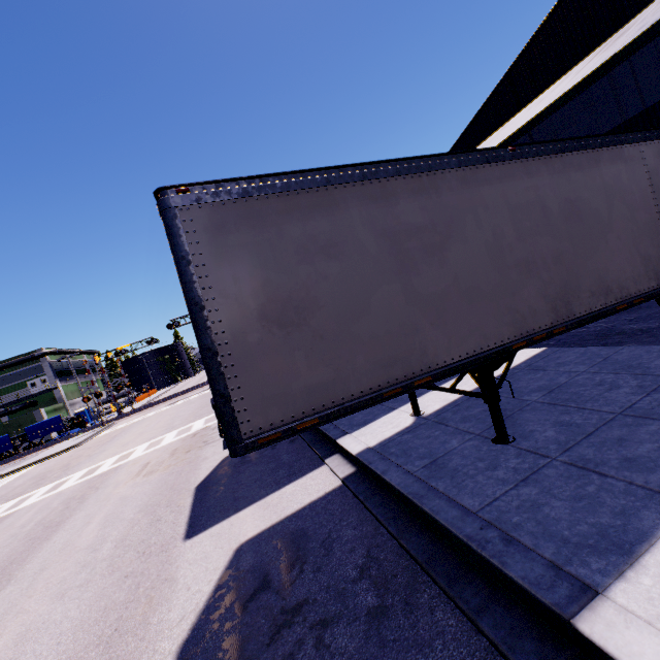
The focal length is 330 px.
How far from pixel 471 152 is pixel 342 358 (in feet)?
11.4

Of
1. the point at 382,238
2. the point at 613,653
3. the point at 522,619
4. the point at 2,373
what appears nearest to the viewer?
the point at 613,653

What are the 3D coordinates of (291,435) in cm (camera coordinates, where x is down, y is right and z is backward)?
(114, -42, -355)

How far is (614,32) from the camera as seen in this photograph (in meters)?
11.1

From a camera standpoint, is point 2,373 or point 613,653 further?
point 2,373

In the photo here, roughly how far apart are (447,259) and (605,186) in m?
3.44

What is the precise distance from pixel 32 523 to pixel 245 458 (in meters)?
7.78

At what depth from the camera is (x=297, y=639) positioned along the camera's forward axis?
316cm

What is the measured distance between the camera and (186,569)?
495cm

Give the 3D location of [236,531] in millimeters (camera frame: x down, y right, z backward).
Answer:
(3343, -1548, -5473)

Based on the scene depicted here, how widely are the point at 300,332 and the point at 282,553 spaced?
3.14 m

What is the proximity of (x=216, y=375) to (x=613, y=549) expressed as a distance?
12.2 ft

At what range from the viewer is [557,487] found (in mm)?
3461

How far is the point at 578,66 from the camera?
1097cm

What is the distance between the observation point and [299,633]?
10.6ft

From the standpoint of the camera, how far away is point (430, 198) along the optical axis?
4328mm

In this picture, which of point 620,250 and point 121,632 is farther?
point 620,250

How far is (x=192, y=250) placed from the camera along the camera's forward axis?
3.40 metres

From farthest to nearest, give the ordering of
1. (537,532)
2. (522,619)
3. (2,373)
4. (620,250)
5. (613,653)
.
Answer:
(2,373) → (620,250) → (537,532) → (522,619) → (613,653)

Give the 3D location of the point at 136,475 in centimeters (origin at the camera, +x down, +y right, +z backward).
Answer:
(504, -668, -1140)

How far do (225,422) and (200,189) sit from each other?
2465 millimetres

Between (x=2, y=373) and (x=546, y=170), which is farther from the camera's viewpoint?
(x=2, y=373)

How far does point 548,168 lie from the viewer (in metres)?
5.01
